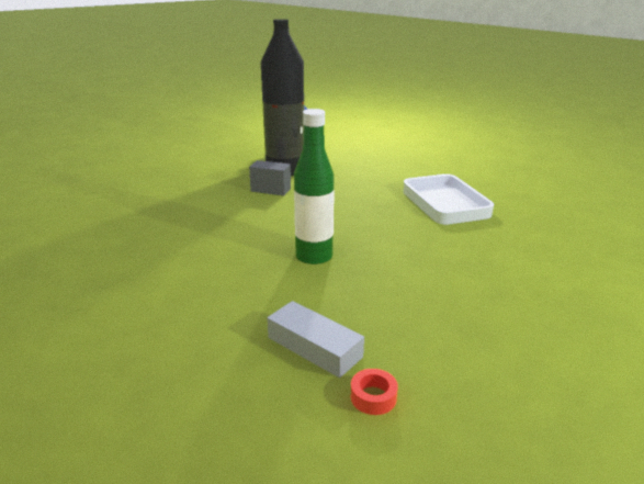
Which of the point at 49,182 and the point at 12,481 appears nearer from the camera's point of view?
the point at 12,481

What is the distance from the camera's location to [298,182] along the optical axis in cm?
76.4

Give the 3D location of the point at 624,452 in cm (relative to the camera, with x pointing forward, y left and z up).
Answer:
(51.1, -29.6, -20.6)

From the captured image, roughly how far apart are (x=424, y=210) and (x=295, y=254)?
0.951ft

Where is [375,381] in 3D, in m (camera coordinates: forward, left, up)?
(0.583, -0.060, -0.155)

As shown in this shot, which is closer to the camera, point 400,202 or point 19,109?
point 400,202

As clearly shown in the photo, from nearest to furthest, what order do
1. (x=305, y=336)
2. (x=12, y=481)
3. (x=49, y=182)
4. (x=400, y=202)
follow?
(x=12, y=481) → (x=305, y=336) → (x=400, y=202) → (x=49, y=182)

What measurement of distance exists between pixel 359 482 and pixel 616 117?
1.511 m

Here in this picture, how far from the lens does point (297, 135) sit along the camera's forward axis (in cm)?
111.1

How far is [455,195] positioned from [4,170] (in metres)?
0.974

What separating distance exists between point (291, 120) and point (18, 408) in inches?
28.63

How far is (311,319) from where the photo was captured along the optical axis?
2.115ft

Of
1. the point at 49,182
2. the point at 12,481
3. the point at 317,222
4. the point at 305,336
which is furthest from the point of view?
the point at 49,182

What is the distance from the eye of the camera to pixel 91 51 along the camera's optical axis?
257.5 cm

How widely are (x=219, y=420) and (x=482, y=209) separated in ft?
2.029

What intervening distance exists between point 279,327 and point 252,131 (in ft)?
2.961

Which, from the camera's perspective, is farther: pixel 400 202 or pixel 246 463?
pixel 400 202

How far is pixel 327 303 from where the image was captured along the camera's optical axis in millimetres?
728

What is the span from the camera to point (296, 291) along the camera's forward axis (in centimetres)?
75.4

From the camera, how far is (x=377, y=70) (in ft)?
7.202

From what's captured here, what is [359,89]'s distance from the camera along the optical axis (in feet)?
6.194

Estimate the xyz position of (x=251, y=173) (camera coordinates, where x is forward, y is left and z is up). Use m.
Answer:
(1.048, 0.140, 0.135)

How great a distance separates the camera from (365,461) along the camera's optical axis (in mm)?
502
